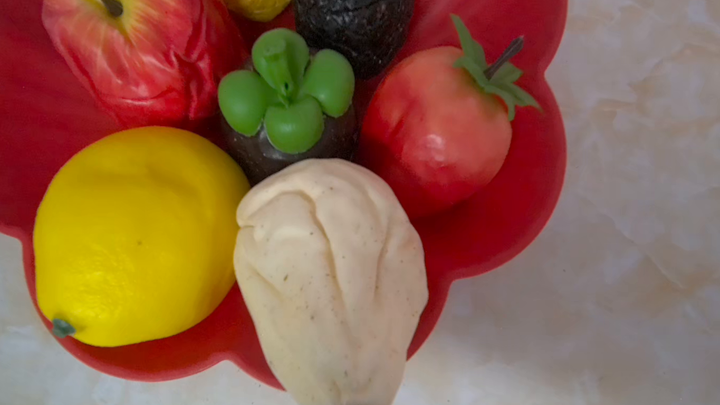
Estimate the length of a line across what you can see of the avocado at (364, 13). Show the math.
Real size ≈ 5.2 cm
Edge pixels: (294, 13), (412, 13)
Size in the image = 412 - 294 = 118 px
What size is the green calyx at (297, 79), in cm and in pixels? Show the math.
Real size ≈ 4.1 cm
Edge pixels: (249, 135), (324, 49)
Size in the image = √((324 - 249)² + (135 - 49)²) = 114 px
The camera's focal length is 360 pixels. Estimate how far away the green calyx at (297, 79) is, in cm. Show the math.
Depth = focal length × real size / size in the image = 360 × 4.1 / 114 = 12.9 cm
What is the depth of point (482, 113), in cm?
12.9
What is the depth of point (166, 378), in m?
0.127
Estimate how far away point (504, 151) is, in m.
0.139
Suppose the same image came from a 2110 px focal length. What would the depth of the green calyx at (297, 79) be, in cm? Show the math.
Depth = focal length × real size / size in the image = 2110 × 4.1 / 114 = 75.9 cm
